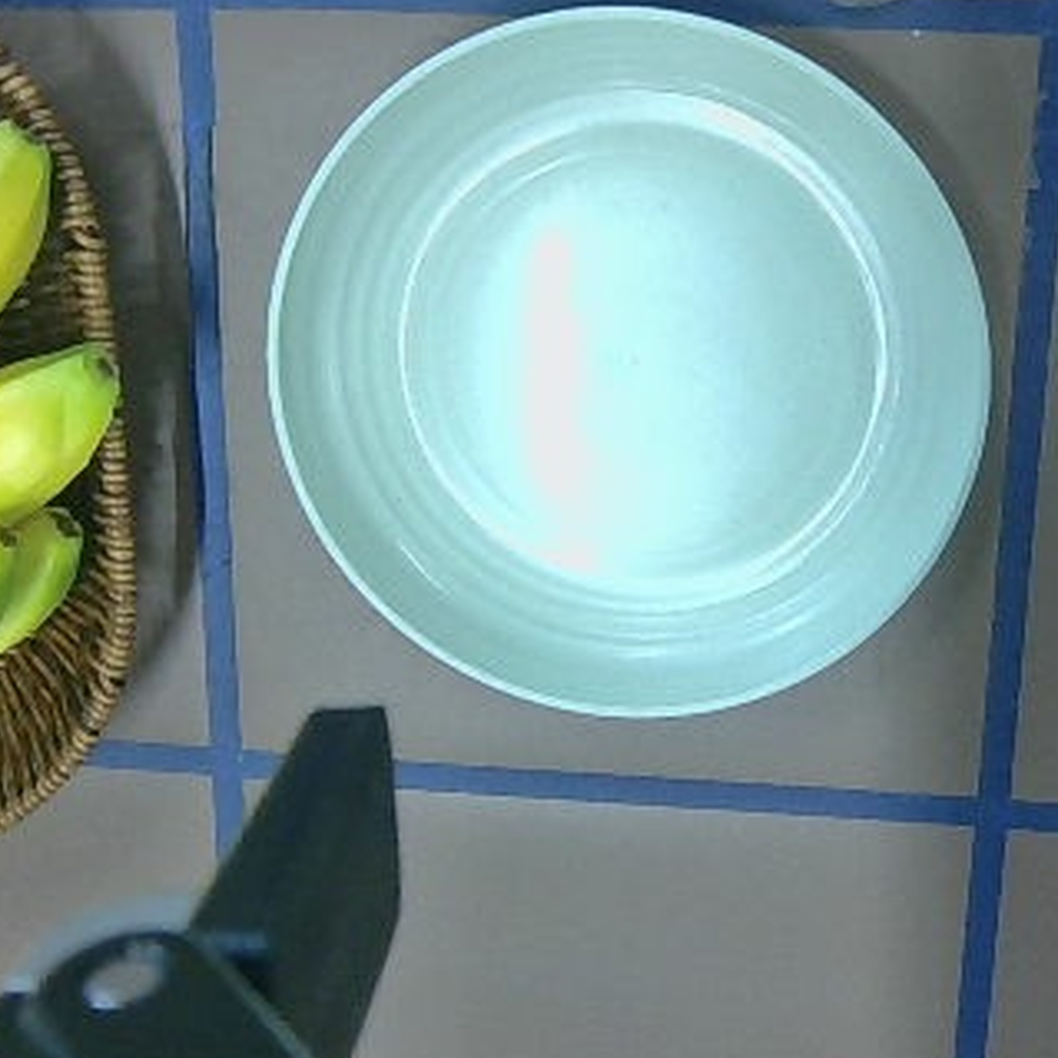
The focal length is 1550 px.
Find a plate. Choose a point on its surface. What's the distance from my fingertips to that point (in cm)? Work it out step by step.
Where the fingertips would meet: pixel (857, 737), depth: about 15.9 cm
Plate: pixel (635, 356), depth: about 43.8 cm
Forward = object depth - fingertip depth = 43.8 - 15.9 = 27.9 cm
Right of the fingertips: about -4.3 cm
Down from the fingertips: about -4.0 cm
Total distance = sqrt(forward^2 + right^2 + down^2) = sqrt(27.9^2 + (-4.3)^2 + (-4.0)^2) = 28.5 cm
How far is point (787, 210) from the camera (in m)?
0.424
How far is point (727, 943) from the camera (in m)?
0.490
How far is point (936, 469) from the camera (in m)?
0.427
